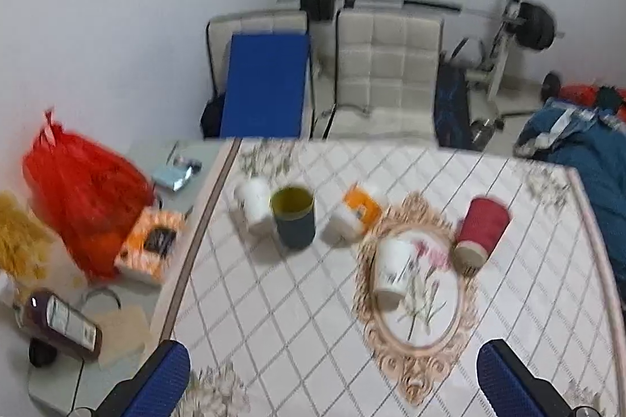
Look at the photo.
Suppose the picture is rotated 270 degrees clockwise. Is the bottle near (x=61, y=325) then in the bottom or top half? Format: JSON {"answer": "bottom"}
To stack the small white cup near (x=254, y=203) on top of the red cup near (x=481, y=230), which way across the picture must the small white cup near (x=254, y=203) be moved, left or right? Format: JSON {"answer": "right"}
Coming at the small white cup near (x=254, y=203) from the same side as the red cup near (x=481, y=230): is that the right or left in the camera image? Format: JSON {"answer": "right"}
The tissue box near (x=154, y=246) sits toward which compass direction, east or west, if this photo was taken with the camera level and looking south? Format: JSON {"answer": "east"}
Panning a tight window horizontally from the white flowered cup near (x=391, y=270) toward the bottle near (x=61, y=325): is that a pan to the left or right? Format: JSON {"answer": "left"}
